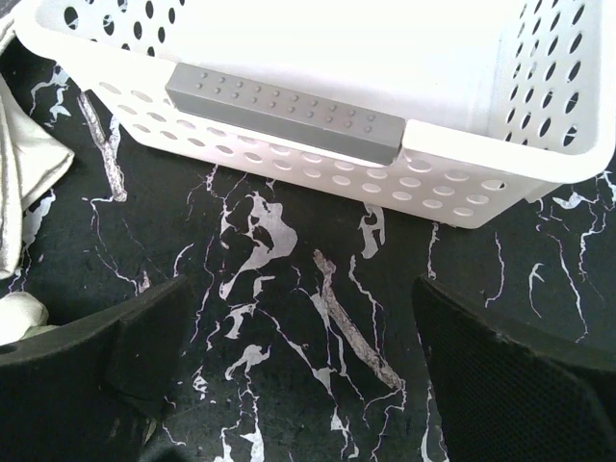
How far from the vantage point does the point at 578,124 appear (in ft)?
0.426

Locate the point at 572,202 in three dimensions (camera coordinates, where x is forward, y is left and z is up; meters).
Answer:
(0.202, -0.142, 0.018)

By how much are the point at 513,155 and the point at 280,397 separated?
0.443ft

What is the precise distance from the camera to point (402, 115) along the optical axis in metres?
0.217

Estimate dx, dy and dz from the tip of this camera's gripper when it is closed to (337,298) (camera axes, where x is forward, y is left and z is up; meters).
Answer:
(0.035, -0.016, -0.011)

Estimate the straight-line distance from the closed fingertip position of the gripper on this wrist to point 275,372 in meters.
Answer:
0.051

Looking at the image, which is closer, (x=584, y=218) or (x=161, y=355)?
(x=161, y=355)

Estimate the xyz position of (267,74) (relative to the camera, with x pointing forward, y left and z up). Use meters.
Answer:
(0.227, 0.025, 0.097)

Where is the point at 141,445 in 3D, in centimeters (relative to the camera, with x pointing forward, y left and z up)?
(10.5, 4.7, -5.9)

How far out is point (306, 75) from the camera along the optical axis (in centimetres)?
22.7

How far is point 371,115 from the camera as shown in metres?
0.120

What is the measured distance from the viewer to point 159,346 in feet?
0.382

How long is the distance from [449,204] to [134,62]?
0.136m

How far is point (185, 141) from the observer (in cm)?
18.6

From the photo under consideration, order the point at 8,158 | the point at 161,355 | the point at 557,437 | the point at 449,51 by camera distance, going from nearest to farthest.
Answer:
1. the point at 557,437
2. the point at 161,355
3. the point at 8,158
4. the point at 449,51

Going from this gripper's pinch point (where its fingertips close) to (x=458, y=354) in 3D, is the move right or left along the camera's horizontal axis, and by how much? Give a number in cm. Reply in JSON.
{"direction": "right", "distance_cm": 4.4}

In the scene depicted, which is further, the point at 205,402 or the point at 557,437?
the point at 205,402

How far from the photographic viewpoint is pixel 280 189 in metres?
0.204

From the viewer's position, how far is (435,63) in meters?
0.230

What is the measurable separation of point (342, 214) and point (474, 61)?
0.132 m

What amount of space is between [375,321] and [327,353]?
0.090 ft

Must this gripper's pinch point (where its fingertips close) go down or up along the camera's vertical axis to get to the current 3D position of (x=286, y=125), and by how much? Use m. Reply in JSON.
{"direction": "up", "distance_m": 0.056}

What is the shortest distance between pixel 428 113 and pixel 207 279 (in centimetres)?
15.5

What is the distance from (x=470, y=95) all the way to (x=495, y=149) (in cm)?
12.6

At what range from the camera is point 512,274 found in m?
0.189

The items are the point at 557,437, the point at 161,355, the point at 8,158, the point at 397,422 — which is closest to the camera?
the point at 557,437

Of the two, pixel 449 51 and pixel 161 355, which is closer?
pixel 161 355
